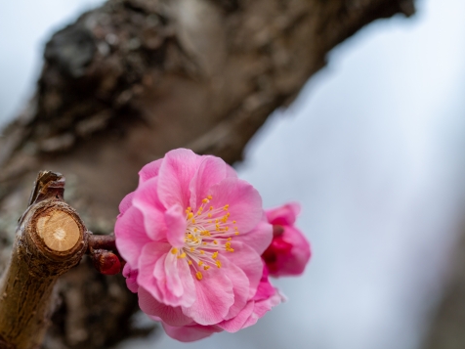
Input: What does the pink plum blossom at pixel <196, 246> measure across?
Output: around 2.6 centimeters
Input: Could you tell me how far apart the pink plum blossom at pixel <196, 246> and the flower petal at pixel <150, 209> really are?
Output: around 1.4 centimeters
Input: wondering how long the pink flower bud at pixel <286, 242> is
Output: around 1.2 centimeters
